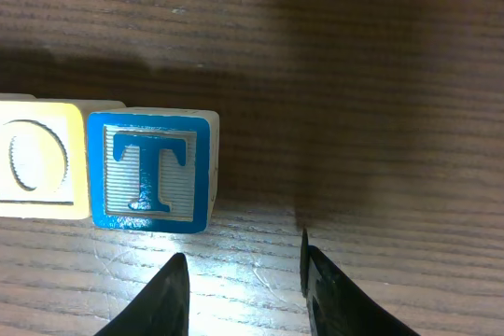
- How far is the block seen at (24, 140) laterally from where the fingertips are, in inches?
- 2.1 inches to the left to line up with the block seen at (24, 140).
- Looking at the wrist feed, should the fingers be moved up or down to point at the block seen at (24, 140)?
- Nudge it up.
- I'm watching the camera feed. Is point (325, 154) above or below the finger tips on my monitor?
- In the camera image, point (325, 154) is above the finger tips.
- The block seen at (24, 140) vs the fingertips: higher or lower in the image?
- In the image, the block seen at (24, 140) appears higher than the fingertips.
